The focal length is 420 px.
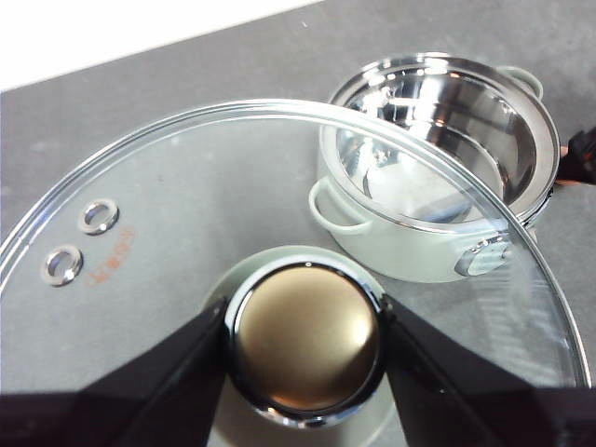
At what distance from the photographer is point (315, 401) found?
10.1cm

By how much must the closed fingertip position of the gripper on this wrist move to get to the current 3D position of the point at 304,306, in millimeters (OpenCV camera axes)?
(0, -6, -25)

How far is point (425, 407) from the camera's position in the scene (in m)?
0.089

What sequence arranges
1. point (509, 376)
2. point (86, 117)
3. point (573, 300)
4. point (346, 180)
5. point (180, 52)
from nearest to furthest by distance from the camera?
point (509, 376) → point (346, 180) → point (573, 300) → point (86, 117) → point (180, 52)

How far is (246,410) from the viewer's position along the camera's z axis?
4.37 inches

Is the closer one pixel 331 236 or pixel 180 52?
pixel 331 236

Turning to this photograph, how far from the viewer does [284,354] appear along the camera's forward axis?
10.4 cm

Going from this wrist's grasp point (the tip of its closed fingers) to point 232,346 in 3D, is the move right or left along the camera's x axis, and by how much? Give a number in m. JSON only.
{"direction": "left", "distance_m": 0.018}

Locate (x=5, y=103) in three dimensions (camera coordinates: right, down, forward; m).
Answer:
(-0.488, -0.196, 0.689)

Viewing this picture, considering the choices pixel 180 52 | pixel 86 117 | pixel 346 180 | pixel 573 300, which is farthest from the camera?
pixel 180 52

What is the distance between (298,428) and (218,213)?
0.463 metres

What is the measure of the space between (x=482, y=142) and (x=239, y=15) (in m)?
0.492

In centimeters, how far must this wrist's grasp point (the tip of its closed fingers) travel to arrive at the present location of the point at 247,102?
10.3

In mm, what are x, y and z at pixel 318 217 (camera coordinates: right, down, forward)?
(14, -6, 409)

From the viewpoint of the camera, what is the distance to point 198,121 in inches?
7.31

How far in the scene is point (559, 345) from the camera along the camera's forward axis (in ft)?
0.548

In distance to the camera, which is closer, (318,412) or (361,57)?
(318,412)

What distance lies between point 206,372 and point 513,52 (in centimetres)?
75.0

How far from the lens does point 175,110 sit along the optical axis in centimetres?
66.0

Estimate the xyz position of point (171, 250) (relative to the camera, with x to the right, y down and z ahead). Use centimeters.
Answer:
(-16.7, 3.4, 53.2)

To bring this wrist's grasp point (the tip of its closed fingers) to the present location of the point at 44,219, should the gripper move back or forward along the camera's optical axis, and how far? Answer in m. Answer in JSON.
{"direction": "forward", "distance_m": 0.038}

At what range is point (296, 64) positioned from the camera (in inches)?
27.51

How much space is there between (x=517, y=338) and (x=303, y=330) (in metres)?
0.430

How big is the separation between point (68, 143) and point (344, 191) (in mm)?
464

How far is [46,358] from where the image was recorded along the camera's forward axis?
473mm

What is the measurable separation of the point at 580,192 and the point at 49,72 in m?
0.824

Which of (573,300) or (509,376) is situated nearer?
(509,376)
